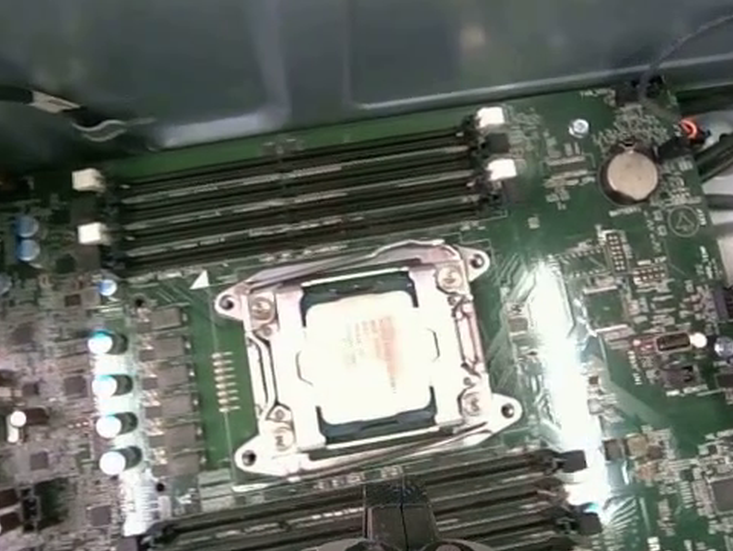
The depth of the point at (527, 371) is two hundred twenty-five millimetres.
Between the point at (530, 140) and the point at (260, 88), the one that comes first in depth is the point at (260, 88).
The point at (152, 429) and the point at (72, 360) are thirty-nine millimetres apart.
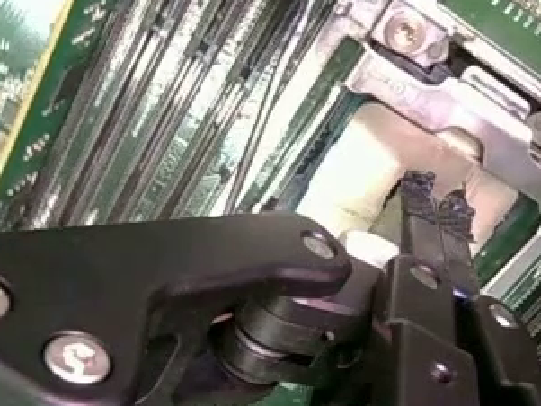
The depth of the point at (49, 142) is one hundred sixty-seven millimetres.
Between the point at (171, 209) and the point at (6, 270), the one that comes first in depth is the point at (6, 270).
The point at (177, 326) and the point at (6, 270) are twenty-four millimetres apart.
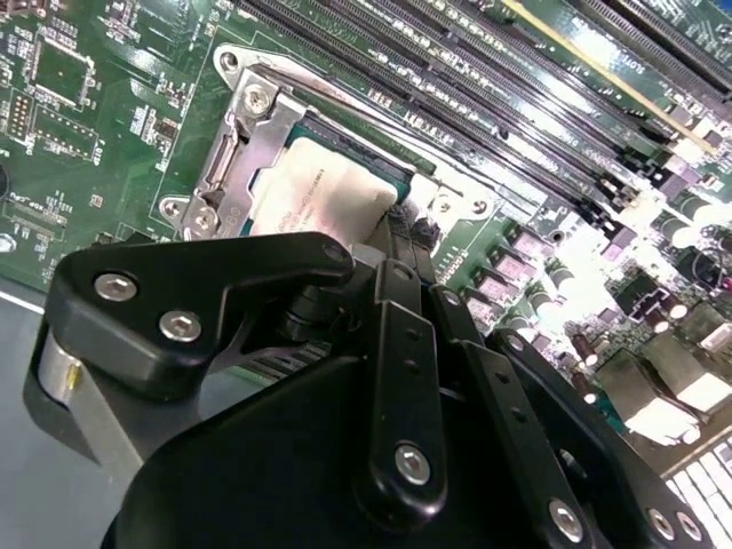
The depth of the point at (180, 161) is one hundred fifty-four millimetres.
Between the point at (122, 284) and the point at (211, 236), the one that comes first in depth is the point at (122, 284).
The point at (373, 33) and the point at (180, 161) are seventy-six millimetres apart.
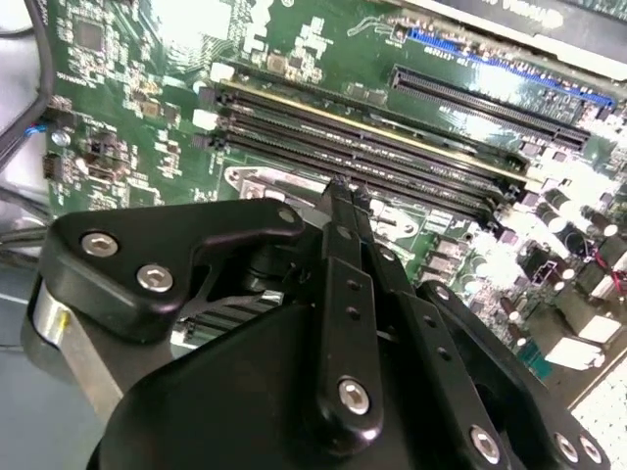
The depth of the point at (280, 360) is seventy-two millimetres.
Between the point at (172, 259) and the point at (60, 62), the one that comes first in depth is the point at (172, 259).
The point at (30, 277) and the point at (292, 210) are two hundred thirty millimetres apart.
